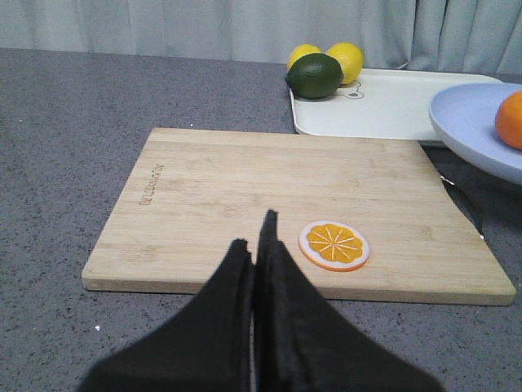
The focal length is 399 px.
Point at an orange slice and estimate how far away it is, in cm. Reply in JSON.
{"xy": [334, 245], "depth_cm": 33.1}
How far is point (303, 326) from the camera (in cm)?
7.4
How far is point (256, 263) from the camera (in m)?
0.131
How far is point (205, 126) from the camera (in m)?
0.537
